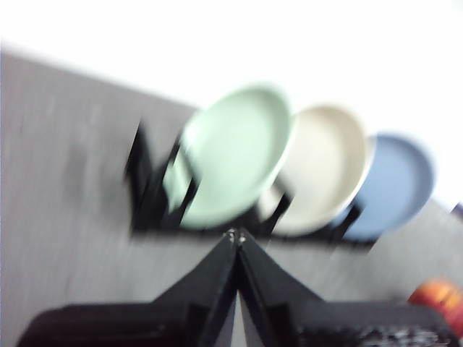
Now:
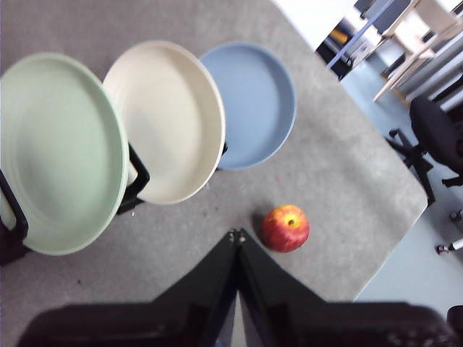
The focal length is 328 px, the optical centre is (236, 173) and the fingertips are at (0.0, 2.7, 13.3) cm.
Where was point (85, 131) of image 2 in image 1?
[257, 140]
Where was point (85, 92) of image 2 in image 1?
[268, 112]
